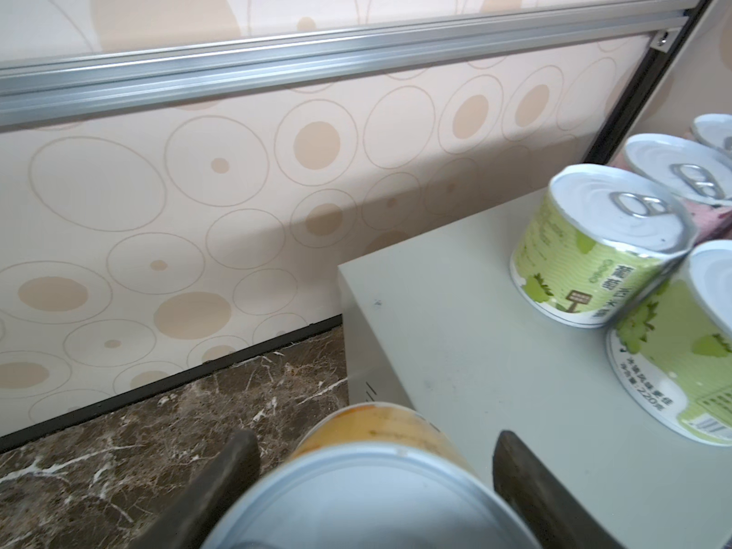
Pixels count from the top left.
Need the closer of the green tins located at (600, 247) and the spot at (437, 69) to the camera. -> the green tins located at (600, 247)
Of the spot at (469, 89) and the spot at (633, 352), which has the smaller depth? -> the spot at (633, 352)
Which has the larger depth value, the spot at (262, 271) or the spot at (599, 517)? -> the spot at (262, 271)
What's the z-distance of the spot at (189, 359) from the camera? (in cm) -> 54.8 cm
